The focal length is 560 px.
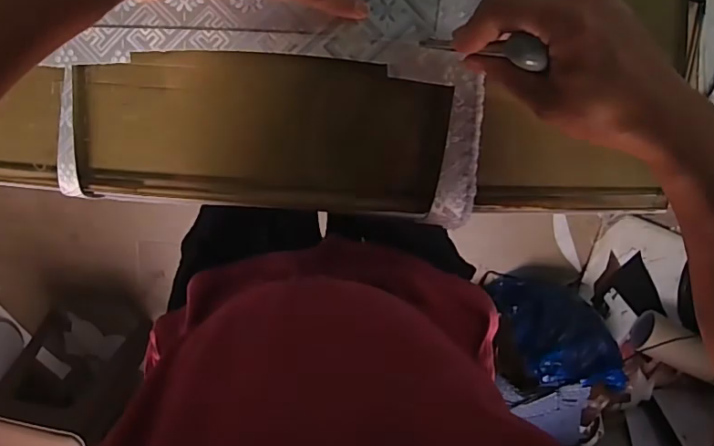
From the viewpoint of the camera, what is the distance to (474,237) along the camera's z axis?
1.404 metres

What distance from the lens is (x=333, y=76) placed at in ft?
1.203

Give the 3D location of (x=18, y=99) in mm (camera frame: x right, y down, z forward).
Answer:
(-255, -86, 359)

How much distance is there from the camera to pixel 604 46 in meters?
0.236

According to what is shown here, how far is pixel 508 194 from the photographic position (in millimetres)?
402

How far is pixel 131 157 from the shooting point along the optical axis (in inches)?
15.14

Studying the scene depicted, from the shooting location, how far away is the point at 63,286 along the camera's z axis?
1.449 metres

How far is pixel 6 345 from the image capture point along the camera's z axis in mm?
1377

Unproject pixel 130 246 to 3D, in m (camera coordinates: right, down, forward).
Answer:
(-0.603, 0.077, 1.422)

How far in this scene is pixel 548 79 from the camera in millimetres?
266

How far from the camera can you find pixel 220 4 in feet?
1.132

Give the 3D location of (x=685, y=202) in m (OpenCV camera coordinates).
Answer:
(0.179, -0.003, 0.267)
